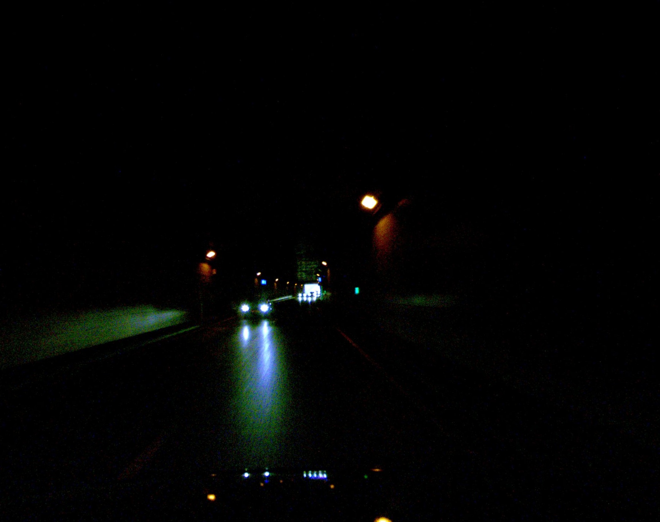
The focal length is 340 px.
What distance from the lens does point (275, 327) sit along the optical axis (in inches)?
654

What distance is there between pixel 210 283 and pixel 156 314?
8750 mm

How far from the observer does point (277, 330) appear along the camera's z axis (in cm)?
1505

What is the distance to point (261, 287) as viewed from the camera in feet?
156

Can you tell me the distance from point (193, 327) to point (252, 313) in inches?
229

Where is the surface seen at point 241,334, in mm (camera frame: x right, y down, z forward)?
(-3719, 3068, 13839)

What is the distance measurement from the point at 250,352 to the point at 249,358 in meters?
1.09

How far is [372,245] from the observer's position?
1266 centimetres

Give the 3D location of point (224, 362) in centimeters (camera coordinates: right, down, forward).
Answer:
(-263, 252, 813)

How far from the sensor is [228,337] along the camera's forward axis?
12.8 m

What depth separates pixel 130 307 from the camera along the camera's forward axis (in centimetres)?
1155

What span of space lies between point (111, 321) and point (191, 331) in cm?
496

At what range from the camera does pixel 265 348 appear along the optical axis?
10.2 meters

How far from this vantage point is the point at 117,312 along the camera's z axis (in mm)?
10705

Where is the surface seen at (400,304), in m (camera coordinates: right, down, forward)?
(1.87, 1.17, 9.30)

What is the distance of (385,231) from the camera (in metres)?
10.8

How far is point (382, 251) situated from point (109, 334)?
9091mm
